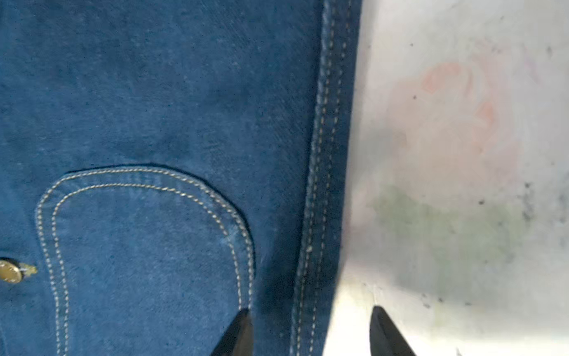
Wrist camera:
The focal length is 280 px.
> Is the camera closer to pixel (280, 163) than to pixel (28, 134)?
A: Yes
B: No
A: Yes
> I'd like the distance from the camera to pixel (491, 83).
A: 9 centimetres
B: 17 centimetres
A: 9 centimetres
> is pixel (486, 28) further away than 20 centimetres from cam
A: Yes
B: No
B: No
